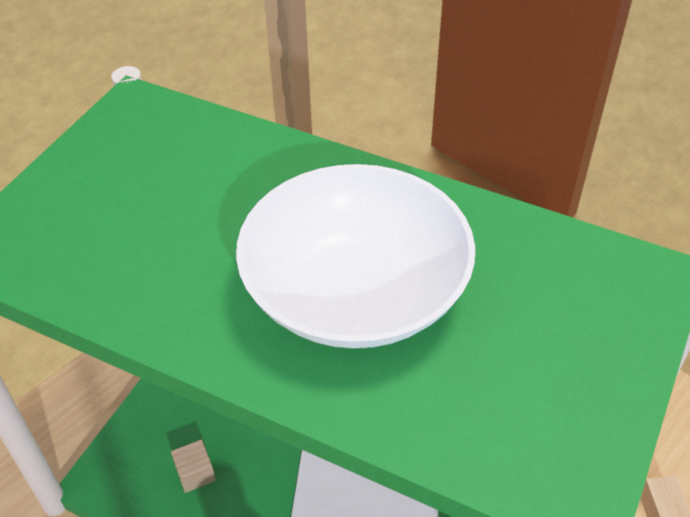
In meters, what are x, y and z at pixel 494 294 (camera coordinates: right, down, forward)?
(0.079, 0.019, 0.463)

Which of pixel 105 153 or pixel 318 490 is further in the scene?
pixel 318 490

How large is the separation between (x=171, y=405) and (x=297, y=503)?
0.464 ft

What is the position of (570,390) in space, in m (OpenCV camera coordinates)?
(0.108, 0.063, 0.423)

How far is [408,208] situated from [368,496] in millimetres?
290

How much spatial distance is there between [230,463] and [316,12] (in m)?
1.99

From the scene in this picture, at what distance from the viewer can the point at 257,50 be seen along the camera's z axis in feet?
7.79

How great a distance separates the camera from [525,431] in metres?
0.41

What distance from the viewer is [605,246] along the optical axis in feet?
1.59

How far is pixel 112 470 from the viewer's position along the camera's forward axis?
0.70 metres

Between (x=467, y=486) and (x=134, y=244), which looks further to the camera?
(x=134, y=244)

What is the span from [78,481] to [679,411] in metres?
0.49

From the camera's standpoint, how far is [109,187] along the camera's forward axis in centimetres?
52.1

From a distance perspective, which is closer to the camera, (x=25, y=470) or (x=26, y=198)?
(x=26, y=198)

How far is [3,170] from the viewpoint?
207.2cm

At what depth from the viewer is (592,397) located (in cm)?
42.0

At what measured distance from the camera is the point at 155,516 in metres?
0.67
